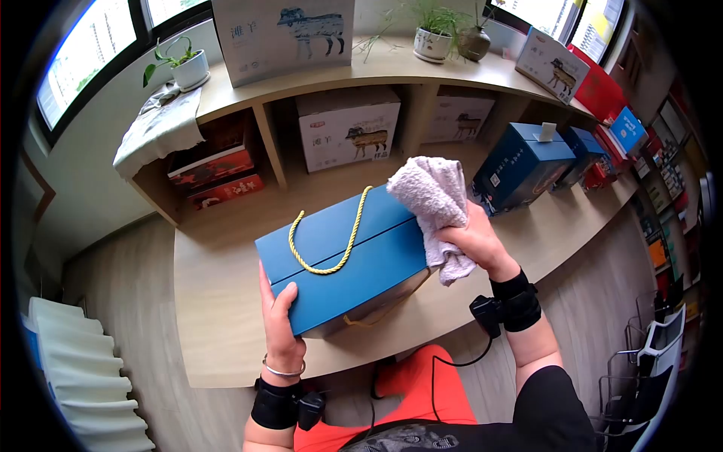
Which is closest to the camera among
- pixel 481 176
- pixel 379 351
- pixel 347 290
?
pixel 347 290

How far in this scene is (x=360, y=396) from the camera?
2.641ft

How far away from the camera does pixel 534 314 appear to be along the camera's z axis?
0.249 metres

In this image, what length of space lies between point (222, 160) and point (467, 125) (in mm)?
968

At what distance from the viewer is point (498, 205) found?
705 millimetres

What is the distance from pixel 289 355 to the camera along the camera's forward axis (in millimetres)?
255

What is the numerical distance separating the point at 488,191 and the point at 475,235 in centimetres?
55.8

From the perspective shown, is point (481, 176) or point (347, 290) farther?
point (481, 176)

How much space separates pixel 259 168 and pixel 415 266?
71.2 centimetres

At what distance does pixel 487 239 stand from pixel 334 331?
491 mm

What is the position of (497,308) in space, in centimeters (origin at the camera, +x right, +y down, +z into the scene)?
(19.4, 11.2, 28.1)

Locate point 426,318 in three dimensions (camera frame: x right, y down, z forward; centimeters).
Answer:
(18.2, 25.4, 62.2)

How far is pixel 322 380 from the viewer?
0.763 metres

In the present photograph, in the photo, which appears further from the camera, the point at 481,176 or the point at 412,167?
the point at 481,176

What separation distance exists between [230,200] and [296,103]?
42.7 cm

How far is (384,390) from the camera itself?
811mm

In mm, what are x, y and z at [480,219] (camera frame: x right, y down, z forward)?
(162, -16, 291)

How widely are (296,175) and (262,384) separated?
0.704 meters

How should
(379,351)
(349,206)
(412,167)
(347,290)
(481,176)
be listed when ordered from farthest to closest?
(481,176), (379,351), (349,206), (347,290), (412,167)

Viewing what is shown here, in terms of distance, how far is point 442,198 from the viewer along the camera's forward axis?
272mm

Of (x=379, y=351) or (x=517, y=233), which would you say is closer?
(x=379, y=351)

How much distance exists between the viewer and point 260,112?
0.459 m

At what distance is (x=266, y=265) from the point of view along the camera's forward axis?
0.303 metres
